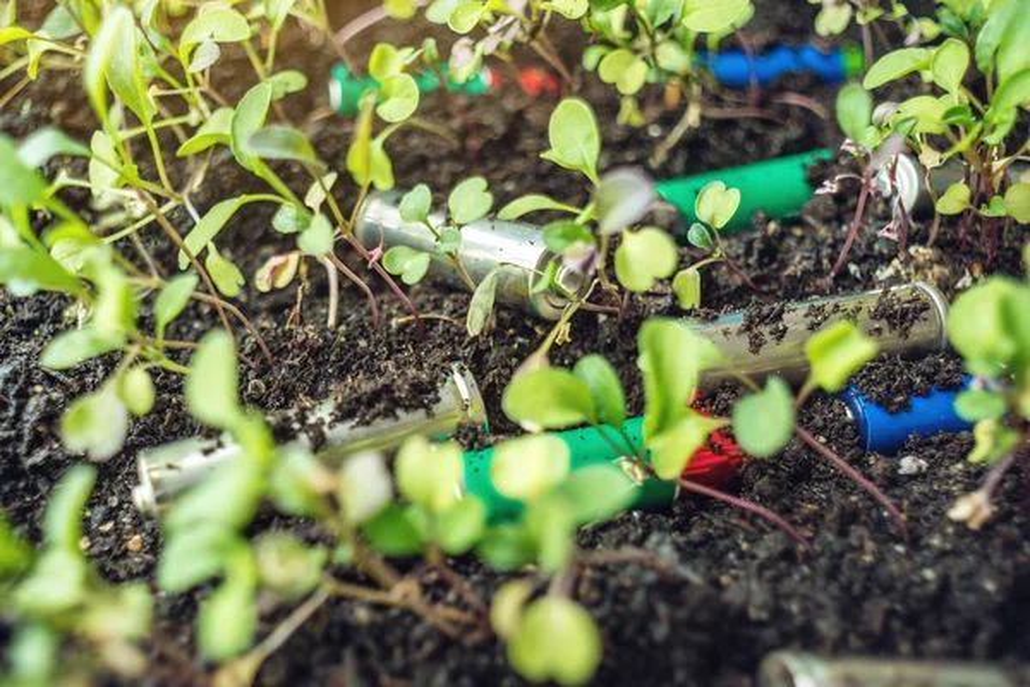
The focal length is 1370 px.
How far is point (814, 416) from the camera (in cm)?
21.2
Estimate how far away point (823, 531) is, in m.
0.186
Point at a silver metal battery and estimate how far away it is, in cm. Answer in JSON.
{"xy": [311, 435], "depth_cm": 19.5}
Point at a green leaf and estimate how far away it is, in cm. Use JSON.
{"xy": [213, 382], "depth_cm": 14.5}
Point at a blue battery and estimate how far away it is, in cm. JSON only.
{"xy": [778, 64], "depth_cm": 28.7}
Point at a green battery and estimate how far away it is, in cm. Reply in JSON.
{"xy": [579, 459], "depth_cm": 20.2}
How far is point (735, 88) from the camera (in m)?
0.287
